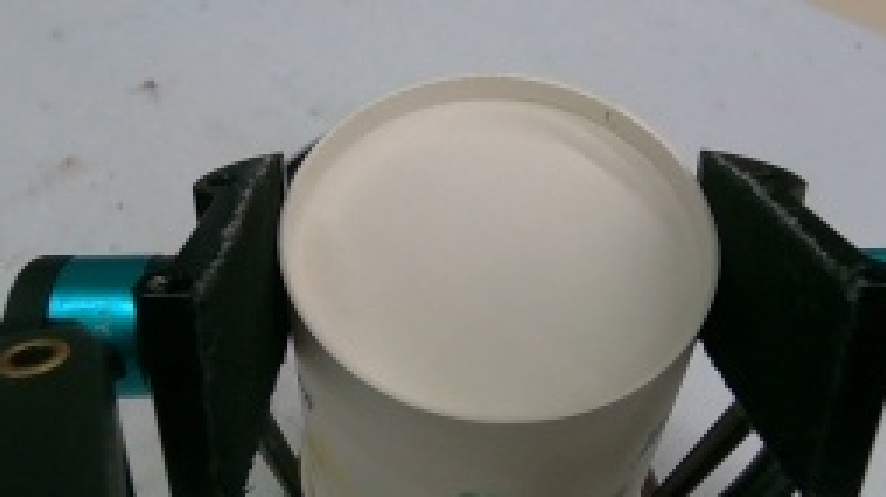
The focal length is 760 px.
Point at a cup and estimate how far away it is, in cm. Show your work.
Position in the image: (499, 246)
Endpoints: (304, 388), (687, 351)
Apparent span = √((687 − 304)² + (388 − 351)²) = 385 px
True span ≈ 4.9 cm
Distance from the camera = focal length × true span ÷ apparent span = 760 × 4.9 ÷ 385 = 9.7 cm
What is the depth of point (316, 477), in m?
0.133
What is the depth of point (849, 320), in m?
0.076
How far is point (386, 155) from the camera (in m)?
0.112
